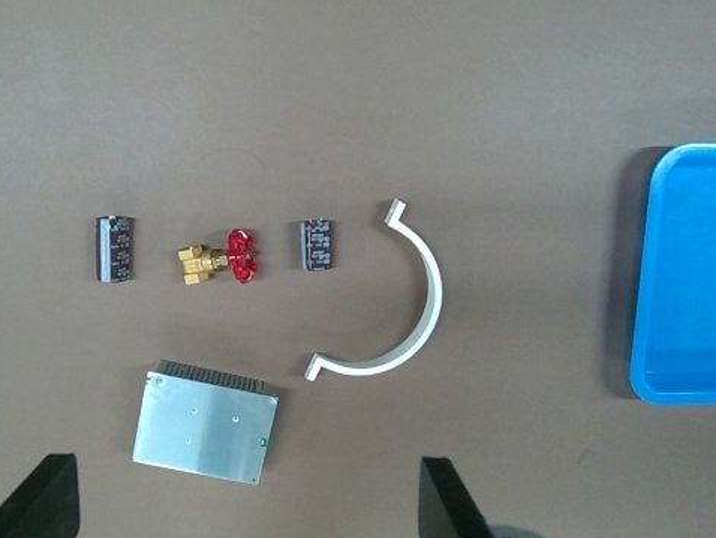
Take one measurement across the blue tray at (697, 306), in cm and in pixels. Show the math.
Physical size ≈ 25.9 cm
Opposite edges: (695, 144), (695, 402)
Apparent size = 402 − 144 = 258 px
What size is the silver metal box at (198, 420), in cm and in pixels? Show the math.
Physical size ≈ 12.8 cm
Opposite edges: (142, 409), (270, 434)
Apparent size = √((270 − 142)² + (434 − 409)²) = 130 px
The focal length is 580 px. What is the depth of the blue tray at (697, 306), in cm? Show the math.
Distance = focal length × physical size ÷ apparent size = 580 × 25.9 ÷ 258 = 58.2 cm
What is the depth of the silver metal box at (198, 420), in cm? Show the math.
Distance = focal length × physical size ÷ apparent size = 580 × 12.8 ÷ 130 = 57.1 cm
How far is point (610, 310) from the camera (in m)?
0.601
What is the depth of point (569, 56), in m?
0.554
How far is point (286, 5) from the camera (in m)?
0.539
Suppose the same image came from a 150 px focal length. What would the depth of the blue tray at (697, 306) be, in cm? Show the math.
Distance = focal length × physical size ÷ apparent size = 150 × 25.9 ÷ 258 = 15.1 cm
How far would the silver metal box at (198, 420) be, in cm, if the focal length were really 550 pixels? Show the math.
Distance = focal length × physical size ÷ apparent size = 550 × 12.8 ÷ 130 = 54.2 cm
